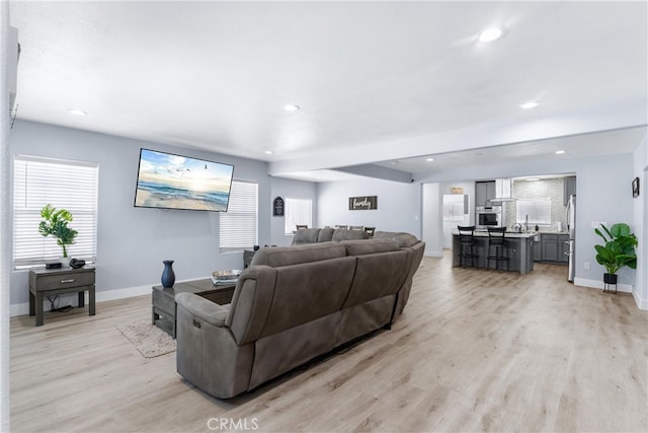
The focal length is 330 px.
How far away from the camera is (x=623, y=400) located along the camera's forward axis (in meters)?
2.31

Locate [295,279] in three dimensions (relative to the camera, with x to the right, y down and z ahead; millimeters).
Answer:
(-199, 433, 2244)

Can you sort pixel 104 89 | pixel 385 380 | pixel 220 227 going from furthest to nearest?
1. pixel 220 227
2. pixel 104 89
3. pixel 385 380

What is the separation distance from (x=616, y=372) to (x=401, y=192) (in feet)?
21.8

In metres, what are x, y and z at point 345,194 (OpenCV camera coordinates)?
(0.67, -0.68, 9.96)

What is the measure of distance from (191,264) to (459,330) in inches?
172

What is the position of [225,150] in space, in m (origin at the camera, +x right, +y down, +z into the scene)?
(-1.75, -1.17, 5.78)

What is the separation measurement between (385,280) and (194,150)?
4190 mm

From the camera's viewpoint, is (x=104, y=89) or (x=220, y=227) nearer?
(x=104, y=89)

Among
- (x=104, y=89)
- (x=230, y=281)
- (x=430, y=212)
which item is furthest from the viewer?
(x=430, y=212)

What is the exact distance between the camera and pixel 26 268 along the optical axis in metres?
4.14

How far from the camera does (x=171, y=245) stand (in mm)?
5422

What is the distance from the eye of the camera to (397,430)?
1.96 metres

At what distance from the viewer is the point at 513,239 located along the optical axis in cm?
758

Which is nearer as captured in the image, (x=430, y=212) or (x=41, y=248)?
(x=41, y=248)

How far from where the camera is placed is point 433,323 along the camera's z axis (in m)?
3.83

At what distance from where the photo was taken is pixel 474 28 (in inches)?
80.9

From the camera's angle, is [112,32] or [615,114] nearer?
[112,32]

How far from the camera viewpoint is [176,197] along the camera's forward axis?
205 inches

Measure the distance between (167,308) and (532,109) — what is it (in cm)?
440

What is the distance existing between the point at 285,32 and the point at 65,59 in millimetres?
1774

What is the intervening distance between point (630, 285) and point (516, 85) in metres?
4.98

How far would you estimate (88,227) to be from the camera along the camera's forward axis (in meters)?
4.64
